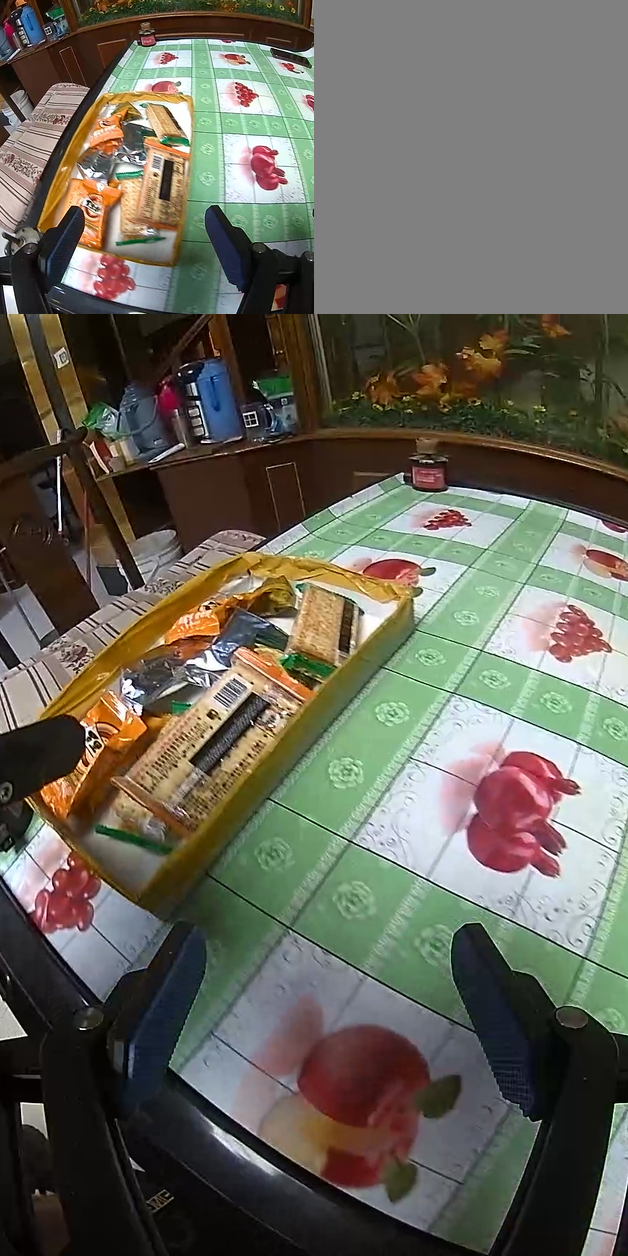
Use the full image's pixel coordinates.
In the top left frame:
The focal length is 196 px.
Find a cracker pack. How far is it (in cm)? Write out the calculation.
Position in the image: (165, 182)
Endpoints: (142, 181), (185, 187)
Apparent size = √((185 - 142)² + (187 - 181)²) = 43 px
Actual size ≈ 5.6 cm
Distance from the camera = focal length × actual size / apparent size = 196 × 5.6 / 43 = 25.5 cm
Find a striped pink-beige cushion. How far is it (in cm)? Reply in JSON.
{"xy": [26, 150], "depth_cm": 66.4}
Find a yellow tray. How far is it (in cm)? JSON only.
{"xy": [187, 125], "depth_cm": 34.9}
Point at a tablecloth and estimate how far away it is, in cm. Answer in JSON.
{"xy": [265, 125], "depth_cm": 32.2}
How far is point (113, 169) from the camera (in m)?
0.30
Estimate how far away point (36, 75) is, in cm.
131.4
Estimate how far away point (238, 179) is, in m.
0.27
